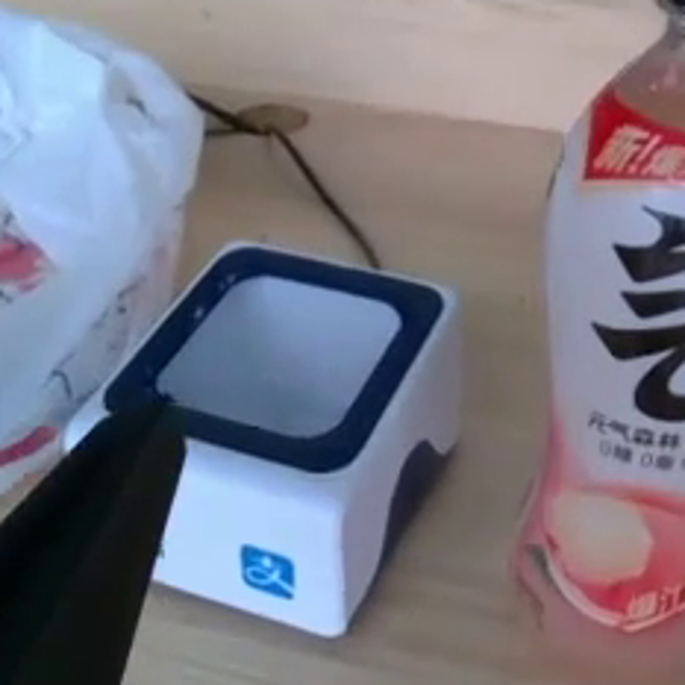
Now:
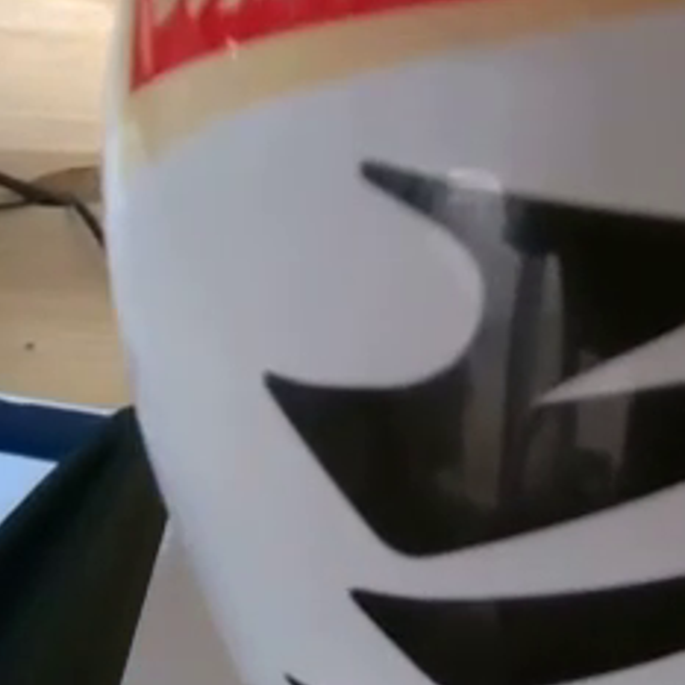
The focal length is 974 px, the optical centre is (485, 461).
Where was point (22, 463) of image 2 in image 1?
[346, 298]
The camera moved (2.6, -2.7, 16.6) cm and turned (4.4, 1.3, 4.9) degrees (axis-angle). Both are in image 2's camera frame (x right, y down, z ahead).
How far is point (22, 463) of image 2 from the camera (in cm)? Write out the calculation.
Match in image 1: (346, 298)
Lens distortion: small
With the camera's turn undone = (346, 298) rotated by (-4.4, -1.3, -4.9) degrees = (315, 387)
Disparity in x = 315 − 22 = 293 px
Pixels from centre = 315 − 485 = -170 px
Depth = (focal length × move right − pixels from centre × move ahead) / disparity = (974 × 2.6 − (-170) × 16.6) / 293 = (2532.4 − (-2822)) / 293 = 5354.4 / 293 = 18.3 cm
